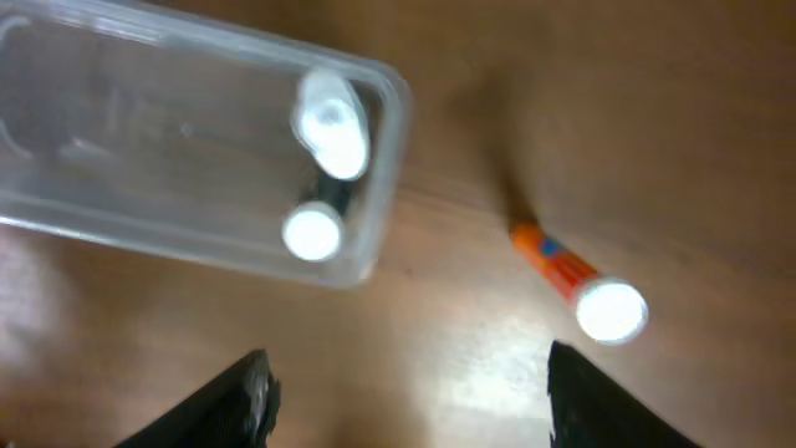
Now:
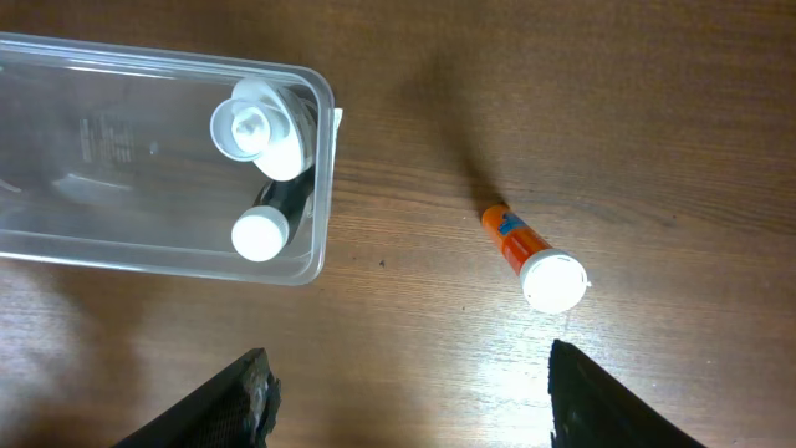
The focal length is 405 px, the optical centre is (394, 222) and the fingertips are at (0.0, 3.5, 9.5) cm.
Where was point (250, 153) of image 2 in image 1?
[321, 148]
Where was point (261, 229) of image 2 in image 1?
[320, 226]
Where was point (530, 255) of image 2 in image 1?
[581, 279]
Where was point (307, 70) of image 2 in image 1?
[387, 68]
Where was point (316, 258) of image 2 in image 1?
[363, 261]
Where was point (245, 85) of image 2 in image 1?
[320, 74]
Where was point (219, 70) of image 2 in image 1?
[290, 54]
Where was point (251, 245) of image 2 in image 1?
[306, 242]
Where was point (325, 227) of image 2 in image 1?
[379, 231]
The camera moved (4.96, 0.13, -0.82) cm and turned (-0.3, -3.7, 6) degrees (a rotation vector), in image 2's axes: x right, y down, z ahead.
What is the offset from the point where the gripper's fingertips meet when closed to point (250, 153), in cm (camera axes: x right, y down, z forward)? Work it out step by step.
In image 1: (321, 148)
Lens distortion: small
Without the rotation = (321, 148) rotated by (0.3, 3.7, -6) degrees = (340, 153)
Shift in x = 340 - 250 = 90 px
Pixels from centre = 340 - 394 = -54 px
Depth = (focal length * move right - pixels from centre * move ahead) / shift = (405 * 4.96 - (-54) * (-0.82)) / 90 = (2008.8 - 44.28) / 90 = 1964.52 / 90 = 21.8 cm
Right of the camera = (x - centre x) * depth / focal length = (250 - 394) * 21.8 / 405 = -7.8 cm
Down from the camera = (y - centre y) * depth / focal length = (153 - 222) * 21.8 / 405 = -3.7 cm
Offset = (right, down, depth) - fingertips = (-7.8, -3.7, 21.8) - (0.0, 3.5, 9.5) = (-7.8, -7.2, 12.3) cm
If I closed now, would that point be between the fingertips? no
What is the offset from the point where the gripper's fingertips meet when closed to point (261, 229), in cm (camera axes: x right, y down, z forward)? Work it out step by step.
In image 1: (320, 226)
Lens distortion: small
Without the rotation = (320, 226) rotated by (0.3, 3.7, -6) degrees = (347, 230)
Shift in x = 347 - 261 = 86 px
Pixels from centre = 347 - 394 = -47 px
Depth = (focal length * move right - pixels from centre * move ahead) / shift = (405 * 4.96 - (-47) * (-0.82)) / 86 = (2008.8 - 38.54) / 86 = 1970.26 / 86 = 22.9 cm
Right of the camera = (x - centre x) * depth / focal length = (261 - 394) * 22.9 / 405 = -7.5 cm
Down from the camera = (y - centre y) * depth / focal length = (229 - 222) * 22.9 / 405 = 0.4 cm
Offset = (right, down, depth) - fingertips = (-7.5, 0.4, 22.9) - (0.0, 3.5, 9.5) = (-7.5, -3.1, 13.4) cm
If I closed now, would that point be between the fingertips? no
